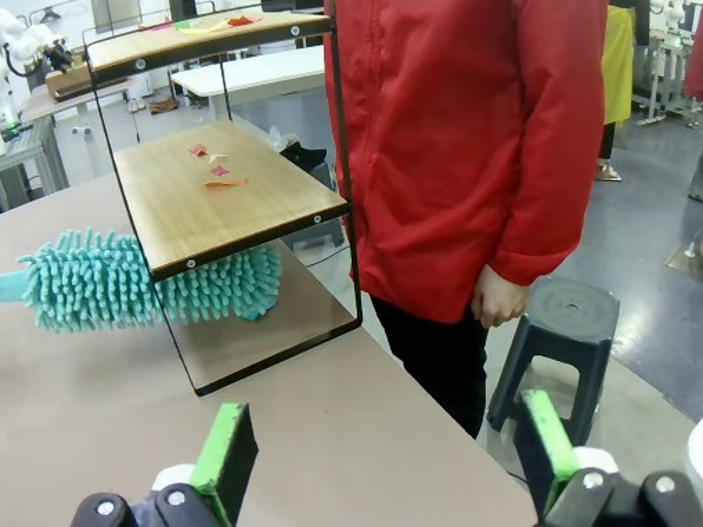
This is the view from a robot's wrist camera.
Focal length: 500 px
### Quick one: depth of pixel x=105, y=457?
43.7 cm

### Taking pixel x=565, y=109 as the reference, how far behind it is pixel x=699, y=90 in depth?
115.1 cm

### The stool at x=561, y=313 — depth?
120.2 cm

